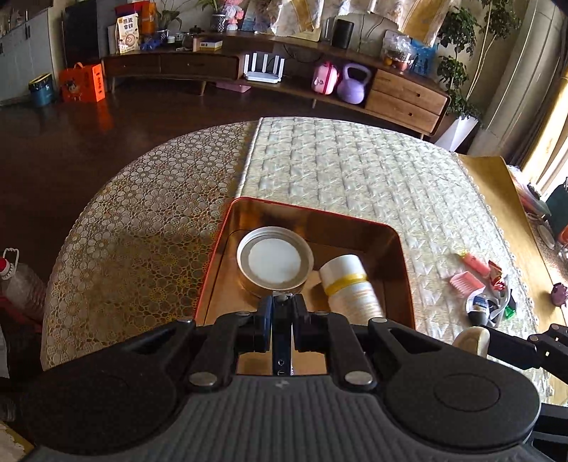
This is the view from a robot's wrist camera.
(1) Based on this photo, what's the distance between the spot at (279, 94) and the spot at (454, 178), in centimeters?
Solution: 163.4 cm
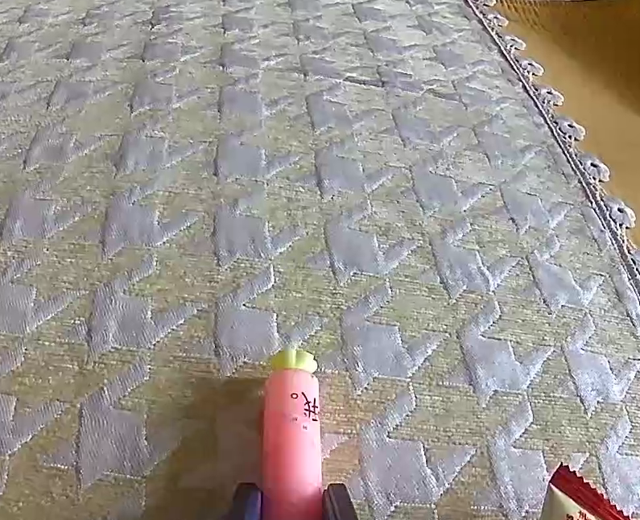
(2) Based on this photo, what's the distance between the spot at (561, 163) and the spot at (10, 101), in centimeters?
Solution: 28.9 cm
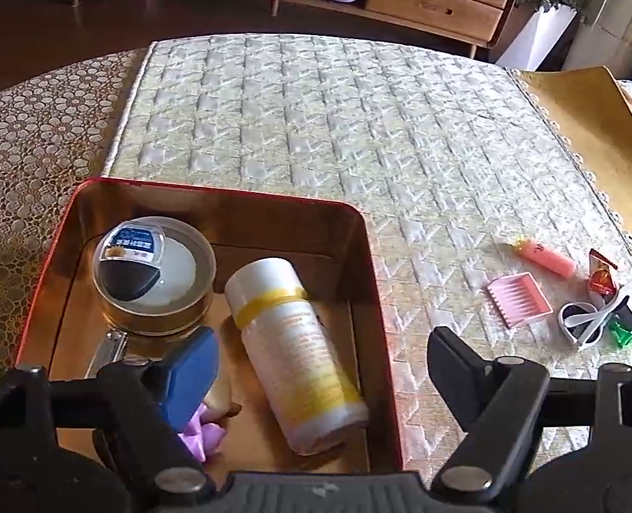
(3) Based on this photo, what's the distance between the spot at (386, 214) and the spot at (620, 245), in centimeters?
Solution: 27.5 cm
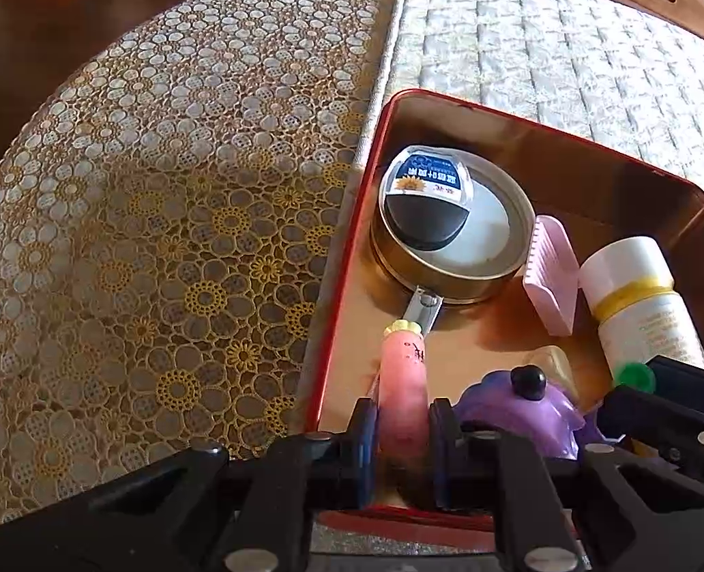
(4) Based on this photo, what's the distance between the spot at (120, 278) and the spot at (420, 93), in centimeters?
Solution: 16.7 cm
